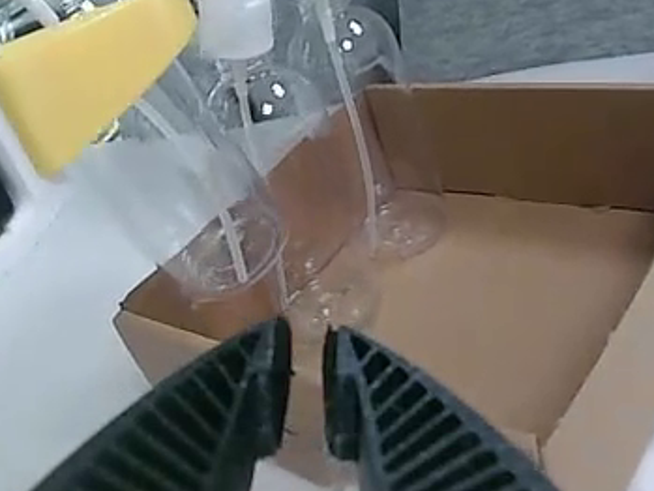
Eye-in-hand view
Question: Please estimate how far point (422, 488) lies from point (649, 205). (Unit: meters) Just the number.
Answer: 0.245

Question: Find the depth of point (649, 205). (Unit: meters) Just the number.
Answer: 0.316

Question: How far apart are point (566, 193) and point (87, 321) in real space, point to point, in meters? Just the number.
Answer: 0.231

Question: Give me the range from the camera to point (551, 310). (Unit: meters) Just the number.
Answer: 0.296

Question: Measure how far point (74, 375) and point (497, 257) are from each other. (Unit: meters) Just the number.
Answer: 0.191

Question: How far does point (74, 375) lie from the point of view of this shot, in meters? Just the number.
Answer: 0.375

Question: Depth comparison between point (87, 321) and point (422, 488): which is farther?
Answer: point (87, 321)

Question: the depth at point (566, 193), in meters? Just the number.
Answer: 0.339

